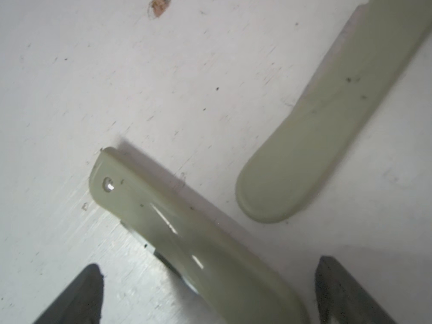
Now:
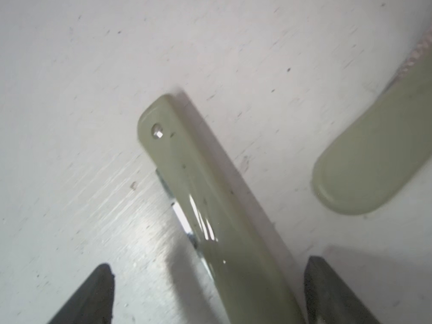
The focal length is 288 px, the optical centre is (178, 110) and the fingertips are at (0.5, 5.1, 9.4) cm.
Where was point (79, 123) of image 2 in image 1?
[33, 149]
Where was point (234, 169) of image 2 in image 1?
[181, 184]
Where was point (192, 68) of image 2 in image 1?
[132, 91]
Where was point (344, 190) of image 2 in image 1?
[262, 201]
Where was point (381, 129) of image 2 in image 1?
[291, 142]
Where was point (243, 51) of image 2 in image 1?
[177, 73]
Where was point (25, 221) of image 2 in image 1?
out of view
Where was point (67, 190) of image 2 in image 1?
[25, 214]
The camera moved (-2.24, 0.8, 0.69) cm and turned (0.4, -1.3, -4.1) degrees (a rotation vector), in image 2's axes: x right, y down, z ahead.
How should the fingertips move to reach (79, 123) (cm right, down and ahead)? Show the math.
Same point in image 1: (33, 149)
Lens distortion: small
Corrected for the turn = (33, 149) rotated by (-0.4, 1.3, 4.1) degrees = (39, 140)
Disparity in x = 39 − 79 = -40 px
Pixels from centre = 39 − 178 = -139 px
Depth = (focal length × move right − pixels from centre × move ahead) / disparity = (288 × (-2.24) − (-139) × 0.69) / (-40) = (-645.12 − (-95.91)) / (-40) = -549.21 / (-40) = 13.7 cm
Right of the camera = (x − centre x) × depth / focal length = (79 − 178) × 13.7 / 288 = -4.7 cm
Down from the camera = (y − centre y) × depth / focal length = (123 − 110) × 13.7 / 288 = 0.6 cm
From the fingertips = (right, down, depth) − fingertips = (-4.7, 0.6, 13.7) − (0.5, 5.1, 9.4) = (-5.2, -4.5, 4.3) cm
Between the fingers? no
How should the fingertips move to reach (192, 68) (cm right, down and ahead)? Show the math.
Same point in image 1: (132, 91)
Lens distortion: small
Corrected for the turn = (132, 91) rotated by (-0.4, 1.3, 4.1) degrees = (140, 90)
Disparity in x = 140 − 192 = -52 px
Pixels from centre = 140 − 178 = -38 px
Depth = (focal length × move right − pixels from centre × move ahead) / disparity = (288 × (-2.24) − (-38) × 0.69) / (-52) = (-645.12 − (-26.22)) / (-52) = -618.9 / (-52) = 11.9 cm
Right of the camera = (x − centre x) × depth / focal length = (192 − 178) × 11.9 / 288 = 0.6 cm
Down from the camera = (y − centre y) × depth / focal length = (68 − 110) × 11.9 / 288 = -1.7 cm
From the fingertips = (right, down, depth) − fingertips = (0.6, -1.7, 11.9) − (0.5, 5.1, 9.4) = (0.1, -6.8, 2.5) cm
Between the fingers? no
